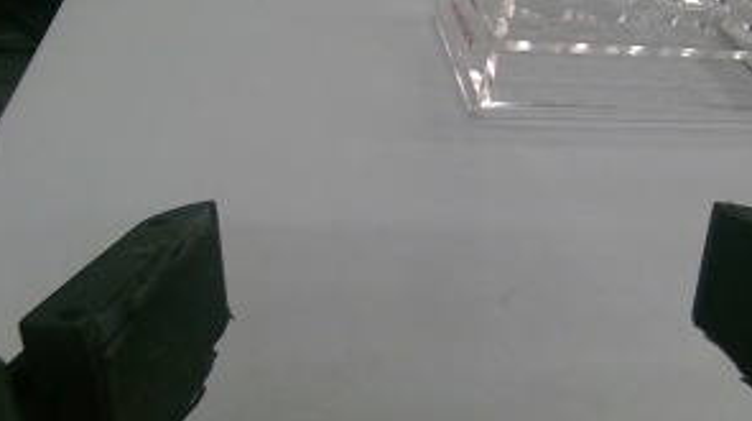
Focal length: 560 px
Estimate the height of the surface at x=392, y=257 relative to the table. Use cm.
Its height is 0.0 cm.
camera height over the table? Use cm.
The camera is at 12.8 cm.
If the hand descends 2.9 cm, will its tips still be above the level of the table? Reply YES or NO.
YES
